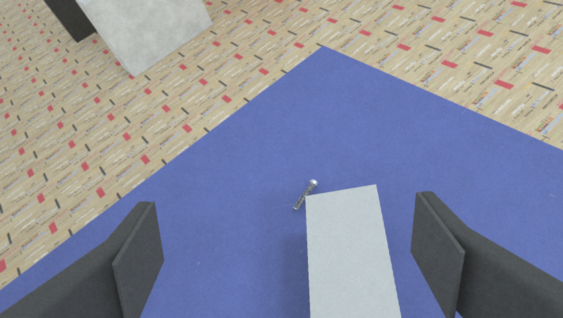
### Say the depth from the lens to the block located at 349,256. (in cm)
24.8 cm

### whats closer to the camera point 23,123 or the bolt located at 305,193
the bolt located at 305,193

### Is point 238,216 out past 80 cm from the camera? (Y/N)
N

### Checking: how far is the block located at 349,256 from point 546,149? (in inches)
7.4 in

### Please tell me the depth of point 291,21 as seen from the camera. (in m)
1.737 m

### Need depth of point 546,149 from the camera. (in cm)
31.4 cm

